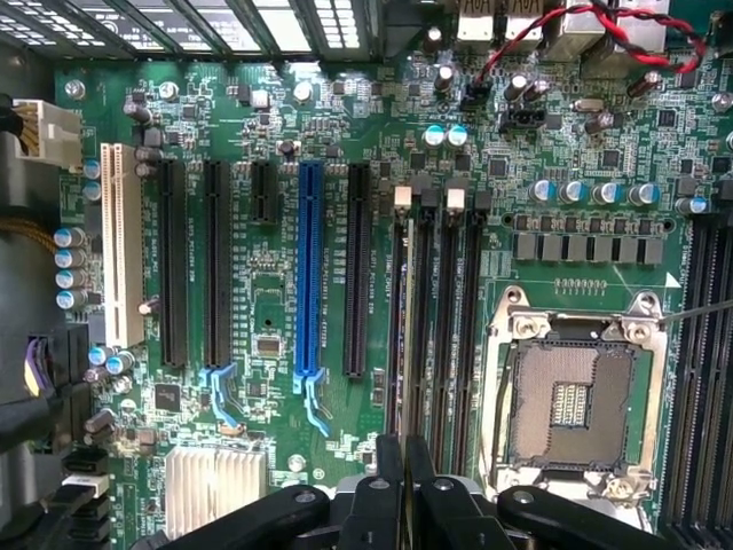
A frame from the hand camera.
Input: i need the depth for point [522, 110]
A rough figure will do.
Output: About 18 centimetres
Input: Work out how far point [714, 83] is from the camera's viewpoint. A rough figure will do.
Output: About 18 centimetres
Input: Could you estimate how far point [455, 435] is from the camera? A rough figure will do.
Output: About 20 centimetres
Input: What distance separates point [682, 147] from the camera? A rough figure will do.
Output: About 18 centimetres
